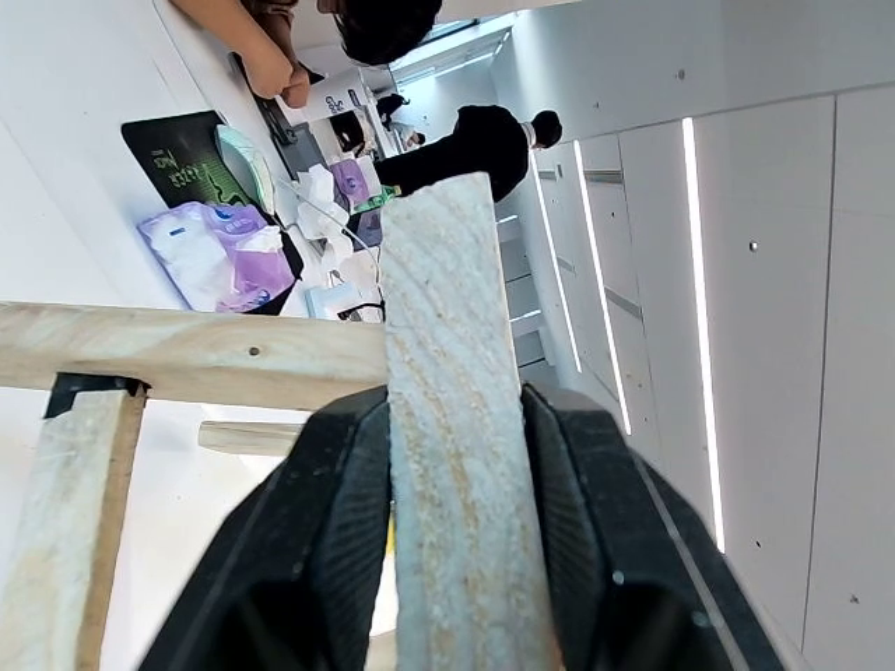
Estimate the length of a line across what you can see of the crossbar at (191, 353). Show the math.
Actual size ≈ 2.7 cm
Edge pixels: (188, 402), (194, 314)
Apparent size = √((194 − 188)² + (402 − 314)²) = 88 px
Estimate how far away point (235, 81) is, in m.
0.635
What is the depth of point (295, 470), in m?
0.062
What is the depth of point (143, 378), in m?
0.122
